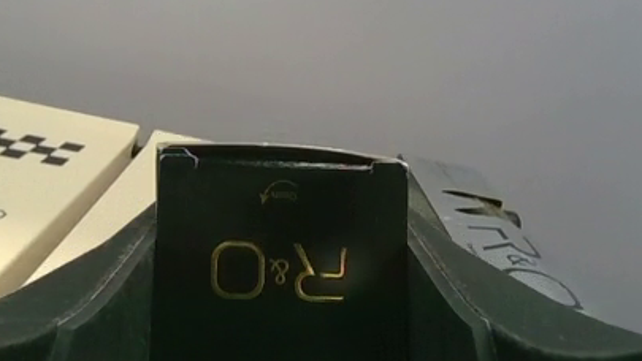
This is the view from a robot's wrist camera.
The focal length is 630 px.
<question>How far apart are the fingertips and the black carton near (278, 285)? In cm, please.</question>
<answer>about 3.9 cm</answer>
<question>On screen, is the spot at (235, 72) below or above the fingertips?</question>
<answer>above</answer>
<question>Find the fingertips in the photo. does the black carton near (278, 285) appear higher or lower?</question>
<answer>lower</answer>
